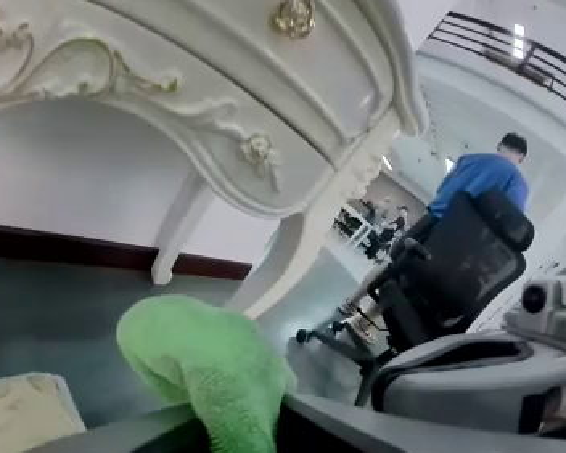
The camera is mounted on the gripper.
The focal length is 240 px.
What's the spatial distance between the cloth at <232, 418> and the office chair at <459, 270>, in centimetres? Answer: 129.9
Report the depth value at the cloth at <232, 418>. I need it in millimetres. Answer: 60
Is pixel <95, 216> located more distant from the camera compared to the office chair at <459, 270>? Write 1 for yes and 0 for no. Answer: 0
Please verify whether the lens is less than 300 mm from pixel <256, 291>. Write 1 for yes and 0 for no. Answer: 0
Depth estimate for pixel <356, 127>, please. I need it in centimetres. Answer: 27.6
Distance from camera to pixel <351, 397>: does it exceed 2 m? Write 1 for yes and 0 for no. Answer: 0
